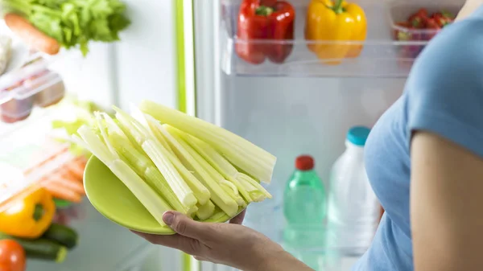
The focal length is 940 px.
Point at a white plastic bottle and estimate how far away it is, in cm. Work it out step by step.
Position in the image: (351, 199)
Endpoints: (351, 253), (352, 128)
Size in the image = sqrt((352 - 351)^2 + (253 - 128)^2) = 125 px
Actual size ≈ 21.6 cm
Distance = focal length * actual size / size in the image = 940 * 21.6 / 125 = 162.4 cm
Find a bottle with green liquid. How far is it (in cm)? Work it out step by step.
Position in the image: (304, 206)
Endpoints: (304, 247), (305, 155)
Size in the image = sqrt((305 - 304)^2 + (247 - 155)^2) = 92 px
Actual size ≈ 16.0 cm
Distance = focal length * actual size / size in the image = 940 * 16.0 / 92 = 163.5 cm
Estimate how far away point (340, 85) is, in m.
1.57
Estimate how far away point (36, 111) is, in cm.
141.1
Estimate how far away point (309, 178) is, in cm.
160.5
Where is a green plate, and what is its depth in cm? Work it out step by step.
Position in the image: (124, 202)
Endpoints: (84, 181), (225, 221)
Size in the image = sqrt((225 - 84)^2 + (221 - 181)^2) = 147 px
Actual size ≈ 17.7 cm
Distance = focal length * actual size / size in the image = 940 * 17.7 / 147 = 113.2 cm
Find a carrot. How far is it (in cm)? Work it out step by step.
Position in the image: (31, 34)
Endpoints: (5, 16), (57, 52)
Size in the image = sqrt((57 - 5)^2 + (52 - 16)^2) = 63 px
Actual size ≈ 9.3 cm
Distance = focal length * actual size / size in the image = 940 * 9.3 / 63 = 138.8 cm
